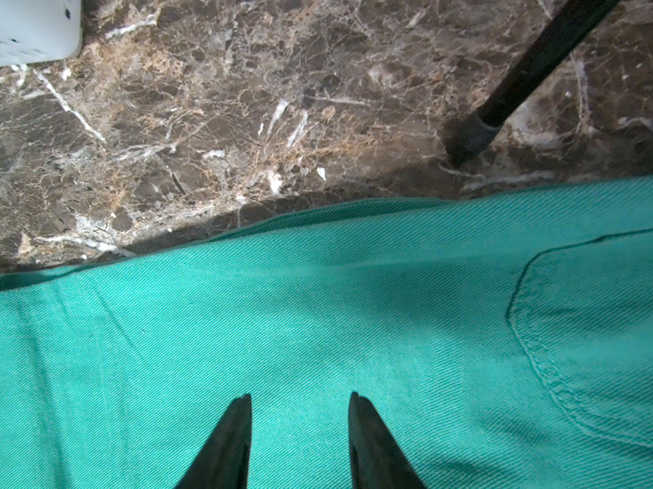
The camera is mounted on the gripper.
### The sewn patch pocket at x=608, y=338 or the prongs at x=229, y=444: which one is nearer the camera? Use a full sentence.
In this photo, of the sewn patch pocket at x=608, y=338 and the prongs at x=229, y=444, the one closer to the camera is the prongs.

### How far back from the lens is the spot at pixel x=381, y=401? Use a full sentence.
The spot at pixel x=381, y=401 is at a depth of 15.6 cm.

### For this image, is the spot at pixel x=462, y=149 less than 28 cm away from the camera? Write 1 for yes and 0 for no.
1

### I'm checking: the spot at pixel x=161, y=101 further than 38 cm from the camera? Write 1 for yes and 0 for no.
0

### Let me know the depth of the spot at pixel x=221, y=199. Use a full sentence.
The distance between the lens and the spot at pixel x=221, y=199 is 17.8 cm.

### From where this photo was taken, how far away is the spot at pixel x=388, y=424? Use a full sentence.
The spot at pixel x=388, y=424 lies at roughly 15.5 cm from the camera.

